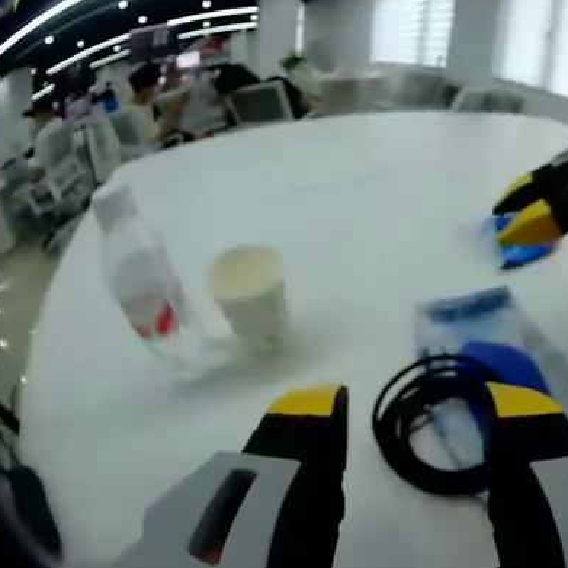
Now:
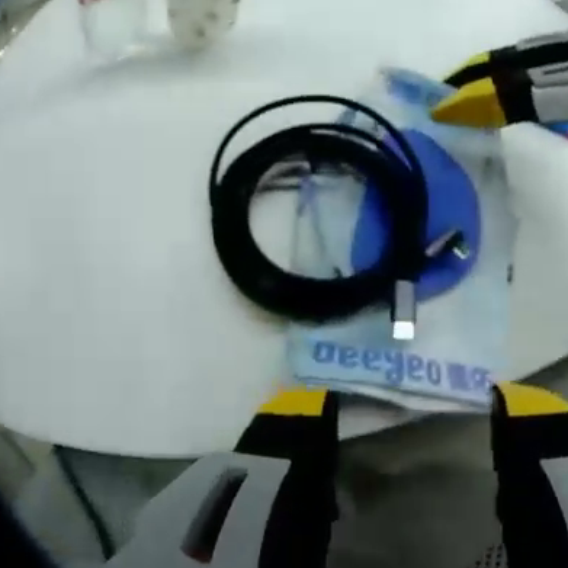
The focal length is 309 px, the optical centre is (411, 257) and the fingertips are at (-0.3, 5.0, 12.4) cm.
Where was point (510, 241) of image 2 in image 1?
[564, 370]
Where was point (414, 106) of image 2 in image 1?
[457, 323]
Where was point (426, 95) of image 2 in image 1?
[461, 309]
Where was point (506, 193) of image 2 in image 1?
[545, 342]
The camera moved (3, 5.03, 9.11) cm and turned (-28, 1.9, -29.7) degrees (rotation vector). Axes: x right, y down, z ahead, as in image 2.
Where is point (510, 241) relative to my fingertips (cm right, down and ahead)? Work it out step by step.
In image 1: (564, 370)
Lens distortion: too large to triangulate
Depth by eye ≈ 19.2 cm
Right of the camera ≈ 6.4 cm
Down from the camera ≈ -1.0 cm
From the fingertips = (right, down, depth) - fingertips = (6.4, -1.0, 19.2) - (-0.3, 5.0, 12.4) = (6.7, -6.0, 6.8) cm
Between the fingers? no
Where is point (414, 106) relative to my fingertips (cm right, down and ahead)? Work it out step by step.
In image 1: (457, 323)
Lens distortion: too large to triangulate
Depth by eye ≈ 19.7 cm
Right of the camera ≈ 0.2 cm
Down from the camera ≈ -10.5 cm
From the fingertips = (right, down, depth) - fingertips = (0.2, -10.5, 19.7) - (-0.3, 5.0, 12.4) = (0.5, -15.5, 7.3) cm
Between the fingers? no
